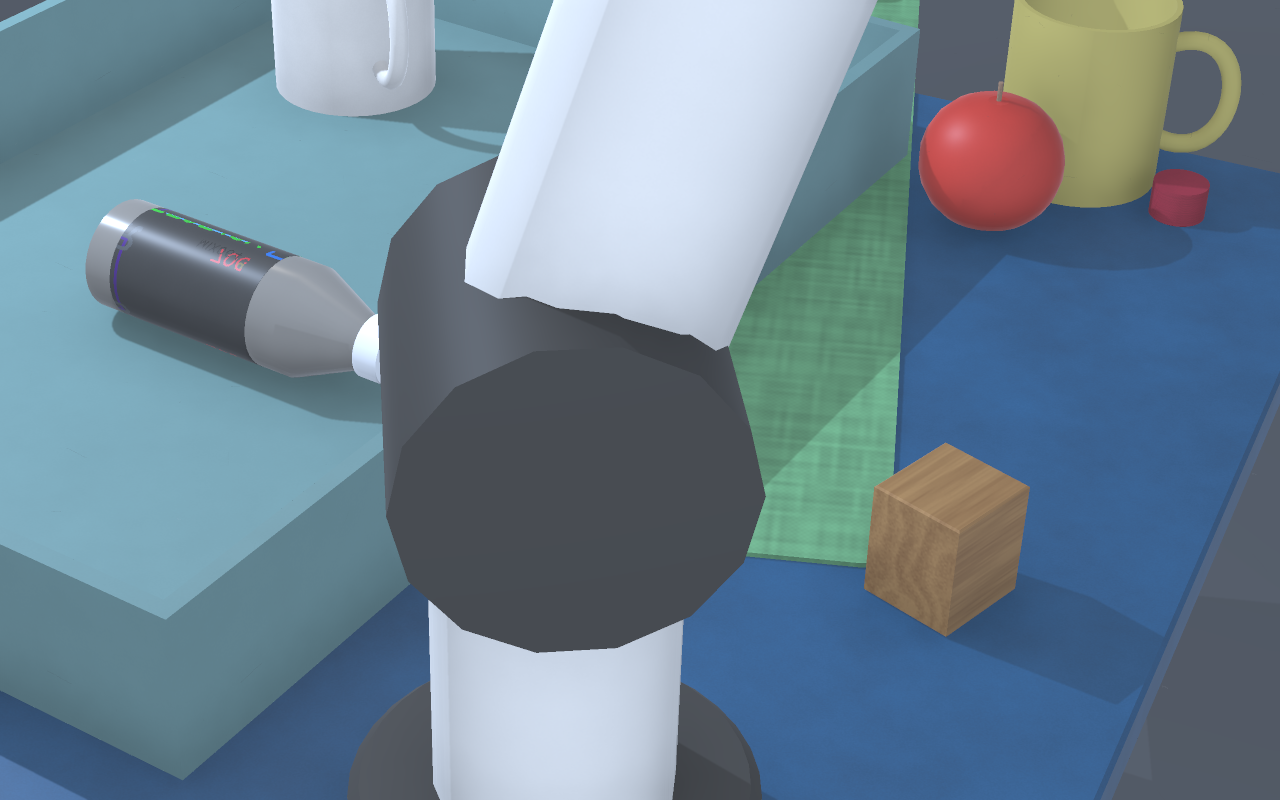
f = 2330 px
Estimate the distance from the camera to the block @ (945, 538). Reply in plain English.
The z-distance from the camera to the block @ (945, 538) is 914 mm.

distance from the cap @ (1179, 197) to the bottle @ (231, 293)? Reply in plain English.
Measured in 3D, the distance from the cap @ (1179, 197) to the bottle @ (231, 293) is 499 mm.

Camera-to-mug @ (1111, 88) range? Reply in plain English.
The mug @ (1111, 88) appears at a camera distance of 1205 mm.

